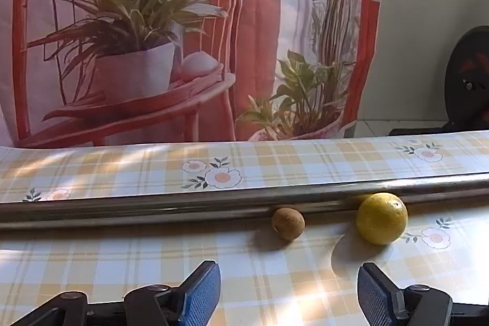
Prompt: How broad is the lemon seen at (383, 216)? Measure in centimeters. Leave out the unit.
Response: 4.7

Prompt: Estimate the camera's range to the metal pole seen at (228, 204). Measure in centimeters. Leave out the unit.
Response: 34.7

